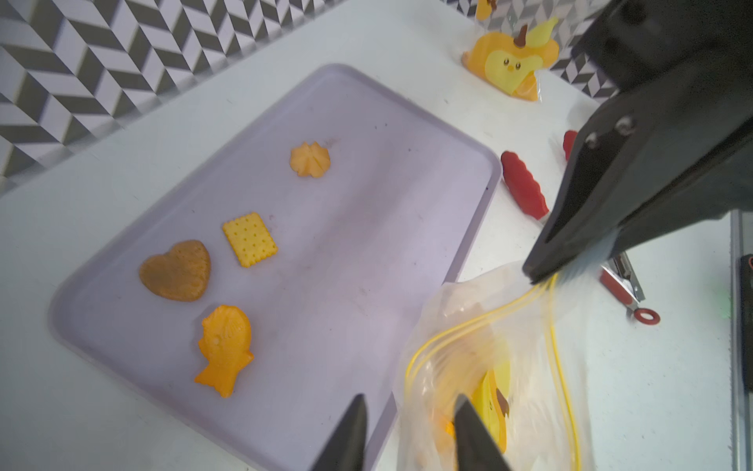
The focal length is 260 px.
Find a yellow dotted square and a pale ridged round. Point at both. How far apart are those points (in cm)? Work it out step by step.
Yellow dotted square: pixel (249, 239), depth ≈ 26.2 cm
Pale ridged round: pixel (309, 159), depth ≈ 30.9 cm
Gap across the image ≈ 10.0 cm
Depth gap = 30.9 - 26.2 = 4.7 cm
Total distance = sqrt(gap across the image^2 + depth gap^2) = sqrt(10.0^2 + 4.7^2) = 11.0 cm
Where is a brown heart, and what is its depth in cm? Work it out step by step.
Location: (175, 271)
Edges: (167, 252), (192, 301)
Size in pixels = sqrt((192 - 167)^2 + (301 - 252)^2) = 55 px
Real size ≈ 5.1 cm
Distance = focal length * real size / size in pixels = 260 * 5.1 / 55 = 24.1 cm
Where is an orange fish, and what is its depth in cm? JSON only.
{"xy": [224, 351], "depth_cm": 21.7}
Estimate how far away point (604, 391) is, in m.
0.272
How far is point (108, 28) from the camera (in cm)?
27.5
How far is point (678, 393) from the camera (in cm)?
28.8
